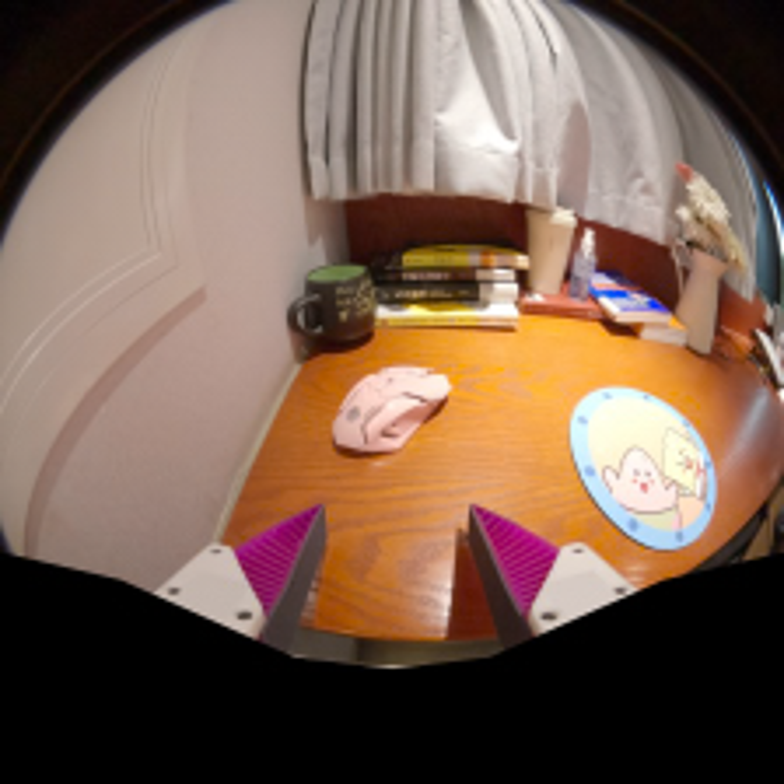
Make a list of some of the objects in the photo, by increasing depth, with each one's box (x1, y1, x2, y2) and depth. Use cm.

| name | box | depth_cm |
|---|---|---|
| dark green mug | [287, 266, 374, 343] | 35.3 |
| white paper cup | [525, 206, 578, 294] | 40.0 |
| clear spray bottle | [570, 228, 595, 301] | 41.8 |
| book | [374, 301, 518, 329] | 42.4 |
| book | [588, 273, 672, 326] | 42.8 |
| book | [399, 245, 528, 270] | 43.3 |
| book | [374, 280, 518, 304] | 44.2 |
| book | [371, 266, 518, 284] | 44.5 |
| book | [518, 284, 606, 322] | 45.4 |

